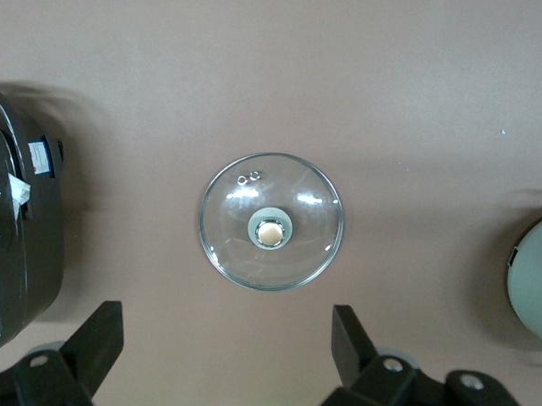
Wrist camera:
> What distance is the lid at column 271, row 218 from the camera at? Use cm.
55.2 centimetres.
> Looking at the image, is the lid at column 271, row 218 situated on the gripper's left or right?
Right.
